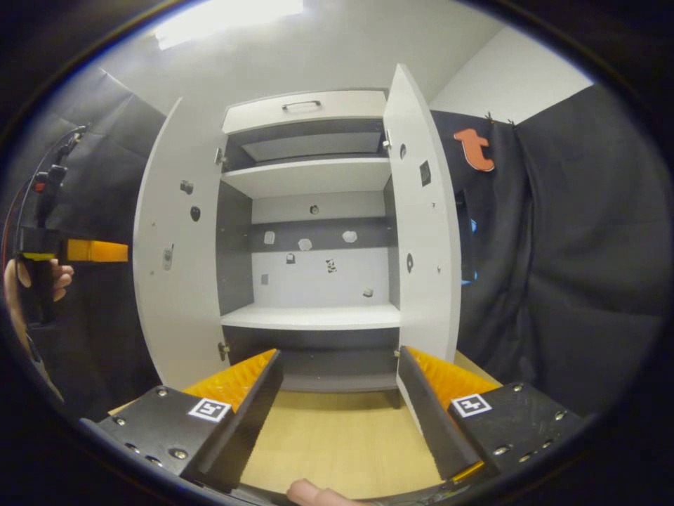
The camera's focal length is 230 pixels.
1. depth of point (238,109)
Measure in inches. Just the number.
21.9
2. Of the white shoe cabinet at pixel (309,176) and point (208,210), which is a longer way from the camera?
white shoe cabinet at pixel (309,176)
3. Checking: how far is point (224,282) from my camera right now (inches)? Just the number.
23.5
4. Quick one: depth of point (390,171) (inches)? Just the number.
22.5
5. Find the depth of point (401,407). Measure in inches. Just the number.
18.9
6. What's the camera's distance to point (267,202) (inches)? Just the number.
33.7
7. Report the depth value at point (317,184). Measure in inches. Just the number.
27.3
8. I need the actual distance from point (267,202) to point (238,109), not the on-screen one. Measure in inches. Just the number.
17.2
